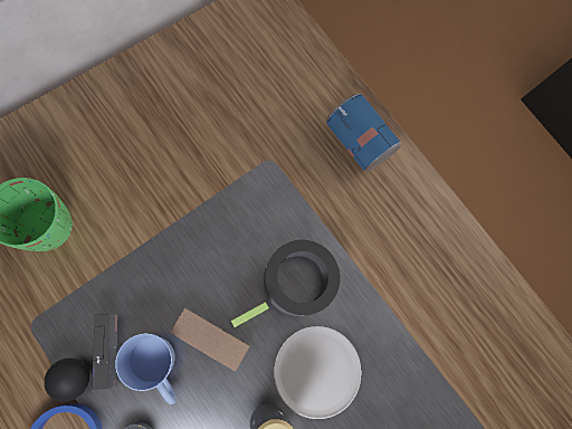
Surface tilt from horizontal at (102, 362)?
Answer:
About 1 deg.
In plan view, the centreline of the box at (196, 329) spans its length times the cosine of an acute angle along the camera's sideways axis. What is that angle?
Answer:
About 30 deg.
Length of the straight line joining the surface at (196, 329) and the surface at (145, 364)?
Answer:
About 9.1 centimeters.
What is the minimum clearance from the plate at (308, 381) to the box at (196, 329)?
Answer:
About 4.4 centimeters.
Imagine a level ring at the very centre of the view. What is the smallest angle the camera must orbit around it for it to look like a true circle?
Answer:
About 15 deg.
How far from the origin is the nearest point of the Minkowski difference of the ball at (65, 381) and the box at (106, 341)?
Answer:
About 0.9 centimeters.
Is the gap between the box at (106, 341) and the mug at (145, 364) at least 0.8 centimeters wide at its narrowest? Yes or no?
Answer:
Yes.
